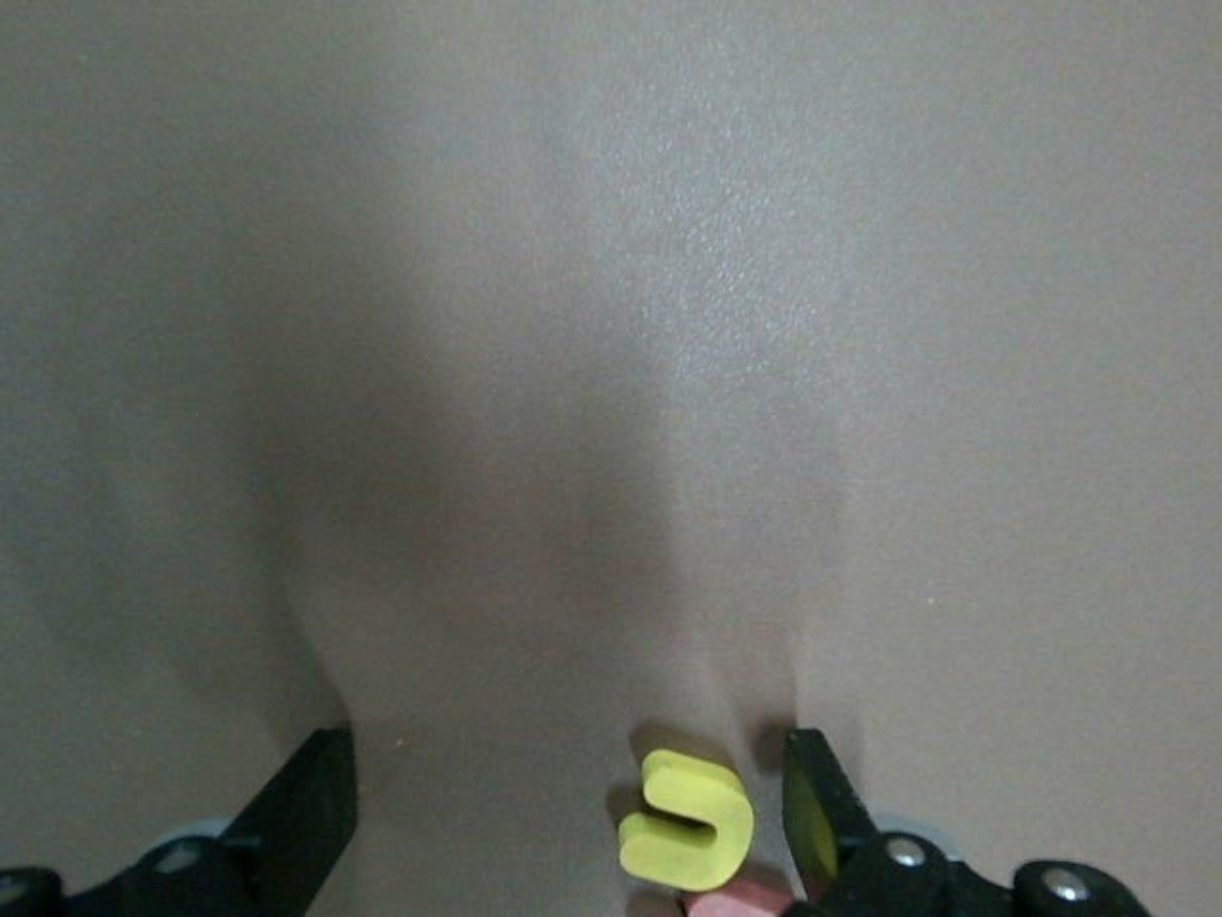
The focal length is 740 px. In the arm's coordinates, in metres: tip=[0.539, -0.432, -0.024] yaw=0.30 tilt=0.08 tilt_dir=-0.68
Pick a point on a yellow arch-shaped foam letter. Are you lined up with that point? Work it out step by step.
Yellow arch-shaped foam letter: at (694, 858)
Going straight down, the gripper lands at: (570, 746)
Gap right in the picture: about 0.025 m
Gap up in the picture: about -0.012 m
Picture right, in the arm's axes = (cos(yaw), sin(yaw)) = (cos(0.30), sin(0.30)) = (0.955, 0.296)
Picture up, in the arm's axes = (-sin(yaw), cos(yaw)) = (-0.296, 0.955)
Move = gap right * picture right + gap up * picture up = 0.025 * (0.955, 0.296) + (-0.012) * (-0.296, 0.955) = (0.027, -0.004) m
Target = tip + move = (0.539, -0.432) + (0.027, -0.004) = (0.566, -0.436) m
Distance to move = sqrt(0.027^2 + (-0.004)^2) = 0.027 m
Lined up (within 0.02 m)? 0.027 >= 0.02, so no
